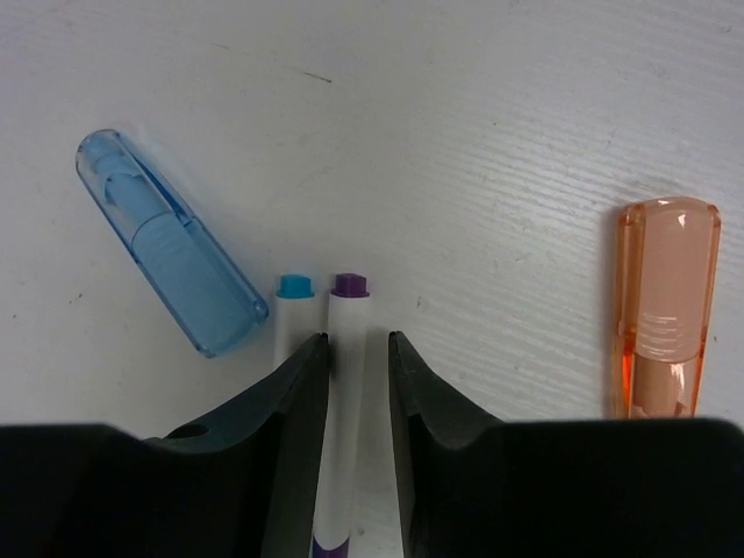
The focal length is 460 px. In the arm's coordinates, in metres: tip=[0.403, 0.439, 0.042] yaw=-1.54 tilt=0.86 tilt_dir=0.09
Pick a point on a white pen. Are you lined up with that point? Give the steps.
White pen: at (350, 305)
Where the gripper would land if it went straight down: (358, 340)
Error right in the picture ≈ -0.003 m
Error up in the picture ≈ 0.011 m
Picture right, in the arm's axes = (cos(yaw), sin(yaw)) = (cos(-1.54), sin(-1.54)) = (0.031, -1.000)
Picture up, in the arm's axes = (-sin(yaw), cos(yaw)) = (1.000, 0.031)
Move = error right * picture right + error up * picture up = -0.003 * (0.031, -1.000) + 0.011 * (1.000, 0.031) = (0.011, 0.003) m
New position = tip + move = (0.403, 0.439) + (0.011, 0.003) = (0.414, 0.442) m
Length of the move = sqrt(0.011^2 + 0.003^2) = 0.011 m
Lined up (within 0.02 m)? 0.011 < 0.02, so yes
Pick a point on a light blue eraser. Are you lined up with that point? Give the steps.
Light blue eraser: at (217, 308)
Where the gripper would land if it went straight down: (358, 340)
Error right in the picture ≈ -0.045 m
Error up in the picture ≈ 0.011 m
Picture right, in the arm's axes = (cos(yaw), sin(yaw)) = (cos(-1.54), sin(-1.54)) = (0.031, -1.000)
Picture up, in the arm's axes = (-sin(yaw), cos(yaw)) = (1.000, 0.031)
Move = error right * picture right + error up * picture up = -0.045 * (0.031, -1.000) + 0.011 * (1.000, 0.031) = (0.010, 0.045) m
New position = tip + move = (0.403, 0.439) + (0.010, 0.045) = (0.413, 0.484) m
Length of the move = sqrt(0.010^2 + 0.045^2) = 0.046 m
Lined up (within 0.02 m)? 0.046 >= 0.02, so no
